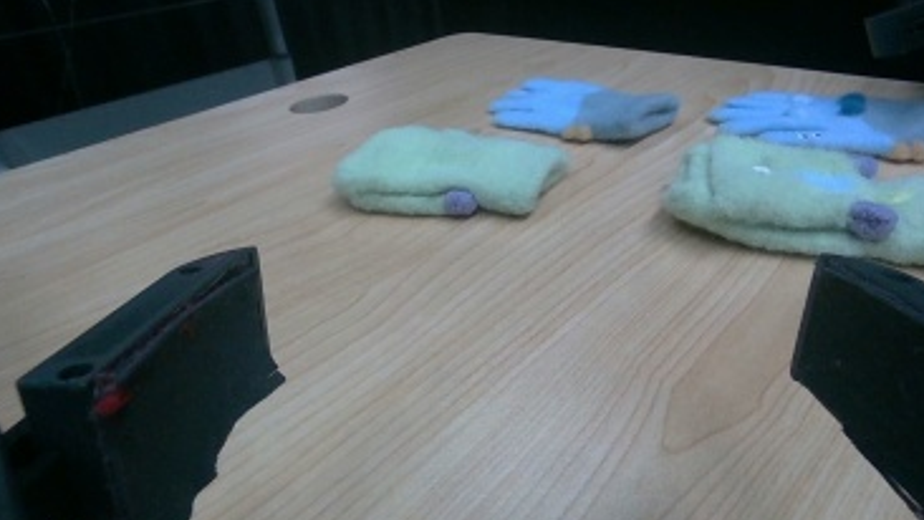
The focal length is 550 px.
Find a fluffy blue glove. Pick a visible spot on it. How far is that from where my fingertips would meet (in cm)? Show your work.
Where the fingertips would meet: at (526, 289), depth ≈ 11.4 cm
Fluffy blue glove: at (574, 109), depth ≈ 35.6 cm
Ahead = object depth - fingertip depth = 35.6 - 11.4 = 24.2 cm
Right of the fingertips ≈ 5.2 cm
Down from the fingertips ≈ -10.1 cm
Total distance = √(ahead² + right² + down²) = √(24.2² + 5.2² + (-10.1)²) = 26.7 cm
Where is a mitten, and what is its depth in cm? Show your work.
Pixel: (422, 170)
Edge pixels: (337, 167), (561, 176)
Size in the image = √((561 - 337)² + (176 - 167)²) = 224 px
Real size ≈ 11.7 cm
Distance = focal length × real size / size in the image = 550 × 11.7 / 224 = 28.7 cm
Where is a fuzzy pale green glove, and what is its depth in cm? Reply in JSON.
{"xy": [786, 198], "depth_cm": 21.5}
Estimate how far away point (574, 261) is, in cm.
23.1
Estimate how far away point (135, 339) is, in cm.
6.4
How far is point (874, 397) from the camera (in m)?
0.08
